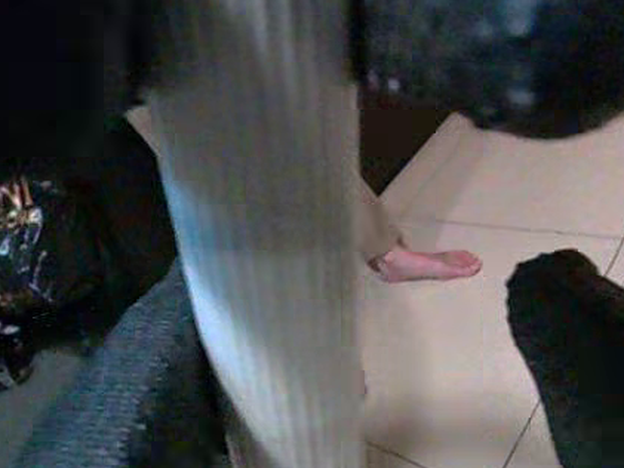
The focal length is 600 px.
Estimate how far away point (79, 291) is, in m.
0.914
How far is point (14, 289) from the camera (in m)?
0.882
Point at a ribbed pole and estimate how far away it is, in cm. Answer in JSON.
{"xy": [254, 113], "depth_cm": 5.5}
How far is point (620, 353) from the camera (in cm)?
7.1
